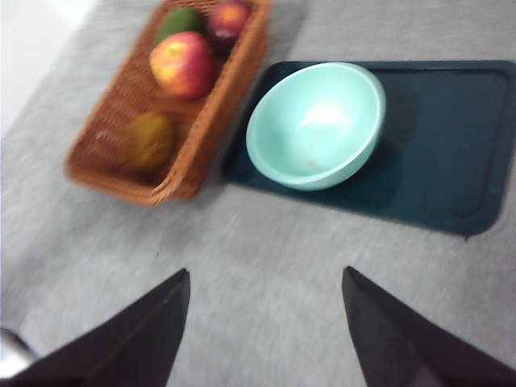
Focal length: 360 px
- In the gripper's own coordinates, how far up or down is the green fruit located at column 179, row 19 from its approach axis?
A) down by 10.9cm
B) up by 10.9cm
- B
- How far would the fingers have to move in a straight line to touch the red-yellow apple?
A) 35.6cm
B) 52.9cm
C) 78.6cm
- A
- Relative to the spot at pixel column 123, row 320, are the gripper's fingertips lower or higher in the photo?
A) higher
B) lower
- A
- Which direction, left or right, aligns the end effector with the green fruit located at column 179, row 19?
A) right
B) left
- B
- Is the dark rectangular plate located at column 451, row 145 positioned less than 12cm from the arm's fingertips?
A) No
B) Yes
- A
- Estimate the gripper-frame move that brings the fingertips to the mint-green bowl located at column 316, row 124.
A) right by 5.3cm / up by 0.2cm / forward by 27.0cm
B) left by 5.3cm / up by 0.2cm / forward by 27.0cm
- A
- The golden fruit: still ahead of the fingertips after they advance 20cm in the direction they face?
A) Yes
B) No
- A
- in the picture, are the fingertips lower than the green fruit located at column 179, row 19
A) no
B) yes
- B
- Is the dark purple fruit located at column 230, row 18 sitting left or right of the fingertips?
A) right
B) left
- B
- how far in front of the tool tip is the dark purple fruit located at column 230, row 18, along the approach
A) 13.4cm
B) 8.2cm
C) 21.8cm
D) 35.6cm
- D
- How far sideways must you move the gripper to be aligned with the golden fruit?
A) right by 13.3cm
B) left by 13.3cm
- B
